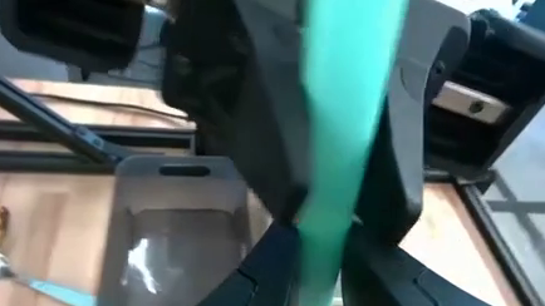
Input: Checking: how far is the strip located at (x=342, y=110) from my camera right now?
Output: 8.1 centimeters
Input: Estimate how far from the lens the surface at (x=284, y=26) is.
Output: 9.9 centimeters
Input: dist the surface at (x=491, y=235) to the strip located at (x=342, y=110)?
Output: 55.4 centimeters
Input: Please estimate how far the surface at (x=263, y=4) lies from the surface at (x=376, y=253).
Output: 6.5 centimeters
